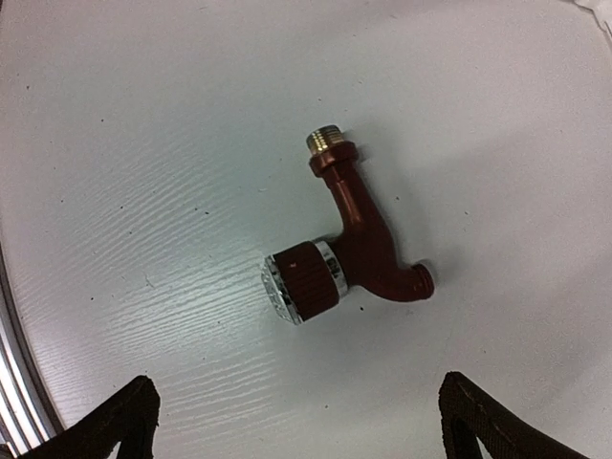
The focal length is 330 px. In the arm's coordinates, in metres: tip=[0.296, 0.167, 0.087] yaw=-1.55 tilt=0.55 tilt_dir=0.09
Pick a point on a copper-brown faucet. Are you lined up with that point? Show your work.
Copper-brown faucet: at (307, 277)
Going straight down, the gripper lands at: (310, 331)
Error right in the image ≈ -0.001 m
Error up in the image ≈ 0.034 m
Image right, in the arm's axes = (cos(yaw), sin(yaw)) = (cos(-1.55), sin(-1.55)) = (0.021, -1.000)
Image up, in the arm's axes = (-sin(yaw), cos(yaw)) = (1.000, 0.021)
Move = error right · image right + error up · image up = -0.001 · (0.021, -1.000) + 0.034 · (1.000, 0.021) = (0.034, 0.002) m
Target = tip + move = (0.296, 0.167) + (0.034, 0.002) = (0.330, 0.169) m
Length of the move = √(0.034² + 0.002²) = 0.034 m
Lined up (within 0.02 m)? 0.034 ≥ 0.02, so no
